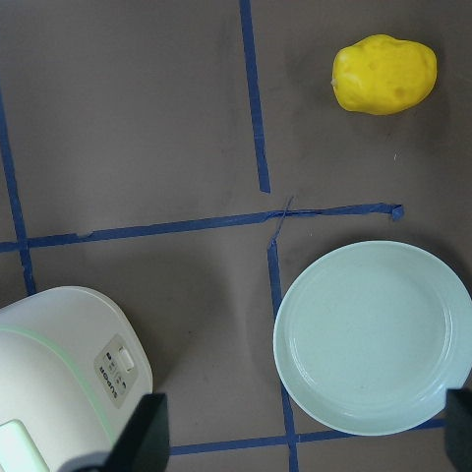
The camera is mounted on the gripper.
(1) How far must the fingertips go to be at the button at (126, 359)?
Solution: 27.2 cm
